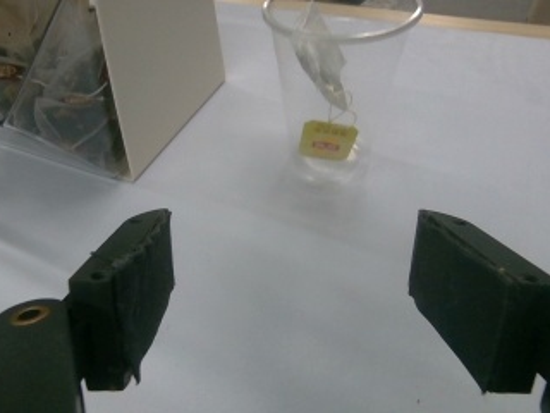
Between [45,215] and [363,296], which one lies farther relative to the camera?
[45,215]

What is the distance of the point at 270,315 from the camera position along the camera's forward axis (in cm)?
17.5

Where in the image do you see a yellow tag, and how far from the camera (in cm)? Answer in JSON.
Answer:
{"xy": [329, 138], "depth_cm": 19.7}

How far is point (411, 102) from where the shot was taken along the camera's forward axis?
0.275 metres

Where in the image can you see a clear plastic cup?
(341, 95)

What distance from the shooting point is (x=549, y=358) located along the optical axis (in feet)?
0.218

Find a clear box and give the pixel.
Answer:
(79,81)

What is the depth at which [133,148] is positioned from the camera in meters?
0.222

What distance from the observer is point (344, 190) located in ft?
0.730

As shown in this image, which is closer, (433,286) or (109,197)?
(433,286)

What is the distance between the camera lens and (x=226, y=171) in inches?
9.31

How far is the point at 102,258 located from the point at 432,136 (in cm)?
23.2

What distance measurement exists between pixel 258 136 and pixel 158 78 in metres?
0.074

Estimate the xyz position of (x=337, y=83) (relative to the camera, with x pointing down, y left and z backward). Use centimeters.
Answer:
(-5.5, -2.8, -16.9)

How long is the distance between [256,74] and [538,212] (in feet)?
0.715

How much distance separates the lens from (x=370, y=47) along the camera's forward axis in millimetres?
156

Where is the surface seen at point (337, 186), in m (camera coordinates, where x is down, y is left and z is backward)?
(-0.012, -0.037, -0.224)

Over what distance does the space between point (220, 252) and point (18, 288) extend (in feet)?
0.355

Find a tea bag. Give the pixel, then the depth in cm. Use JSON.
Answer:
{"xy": [320, 54], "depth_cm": 15.9}

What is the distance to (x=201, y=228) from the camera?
20.9 centimetres

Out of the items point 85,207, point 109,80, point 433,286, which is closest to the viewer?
point 433,286
